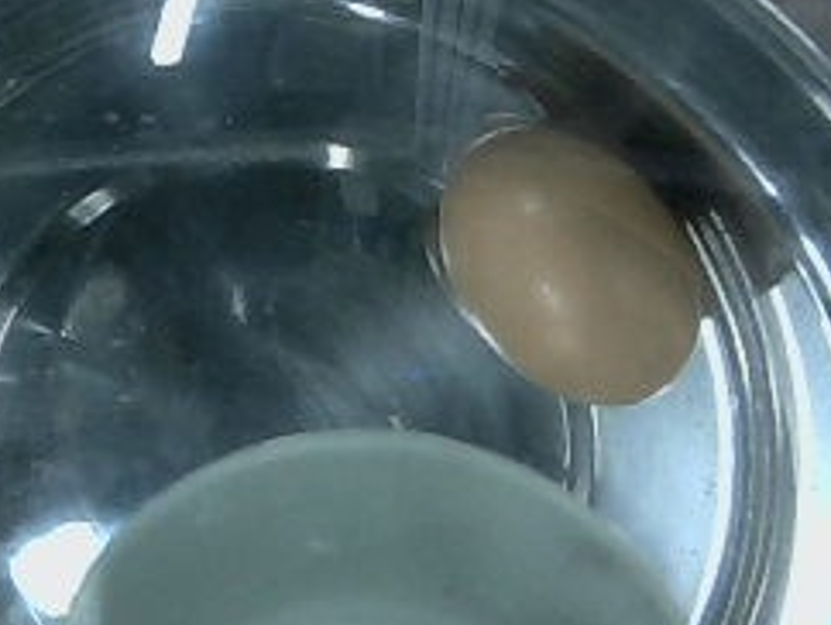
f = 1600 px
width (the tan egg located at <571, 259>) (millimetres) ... 55
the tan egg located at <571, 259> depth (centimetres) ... 29.5
